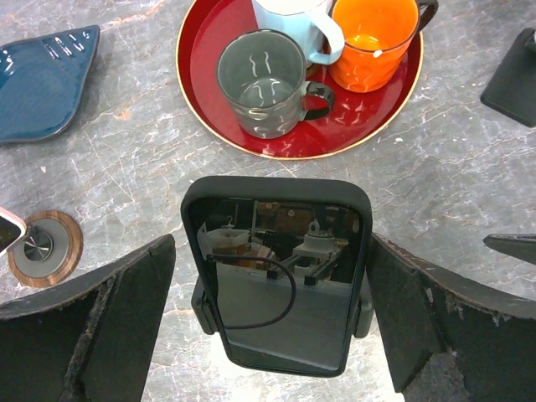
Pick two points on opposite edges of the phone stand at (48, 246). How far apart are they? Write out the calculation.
Real size ≈ 9.4 cm
Edges: (27, 285), (67, 214)
Size in pixels = √((67 − 27)² + (285 − 214)²) = 81 px
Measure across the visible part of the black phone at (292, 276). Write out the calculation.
Real size ≈ 7.1 cm
Edges: (199, 273), (362, 279)
Size in pixels = √((362 − 199)² + (279 − 273)²) = 163 px
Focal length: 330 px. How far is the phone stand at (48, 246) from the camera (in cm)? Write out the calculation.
Distance from the camera = focal length × real size ÷ size in pixels = 330 × 9.4 ÷ 81 = 38.3 cm
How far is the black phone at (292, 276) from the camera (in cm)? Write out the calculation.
Distance from the camera = focal length × real size ÷ size in pixels = 330 × 7.1 ÷ 163 = 14.4 cm
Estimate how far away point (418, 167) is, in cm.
38.0
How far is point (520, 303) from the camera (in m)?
0.072
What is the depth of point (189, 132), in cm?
41.7
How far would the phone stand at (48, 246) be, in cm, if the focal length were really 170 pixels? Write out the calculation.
Distance from the camera = focal length × real size ÷ size in pixels = 170 × 9.4 ÷ 81 = 19.7 cm
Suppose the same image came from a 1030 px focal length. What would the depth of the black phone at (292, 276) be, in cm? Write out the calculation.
Distance from the camera = focal length × real size ÷ size in pixels = 1030 × 7.1 ÷ 163 = 44.9 cm
